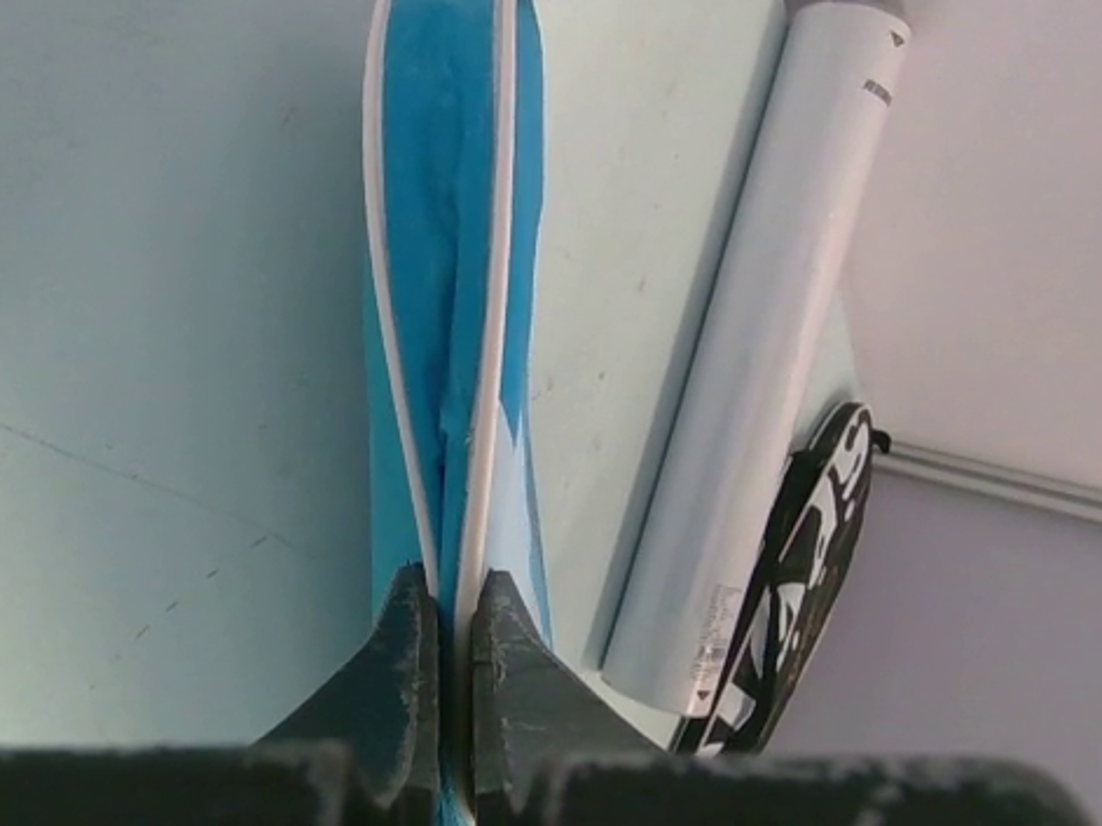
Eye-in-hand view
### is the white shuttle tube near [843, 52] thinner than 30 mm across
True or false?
False.

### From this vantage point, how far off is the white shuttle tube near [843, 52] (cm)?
48.3 cm.

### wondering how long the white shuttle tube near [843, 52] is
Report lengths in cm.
39.5 cm.

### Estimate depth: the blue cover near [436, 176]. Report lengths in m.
0.145 m.

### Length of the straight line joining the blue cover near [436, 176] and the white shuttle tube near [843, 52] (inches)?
17.1 in.

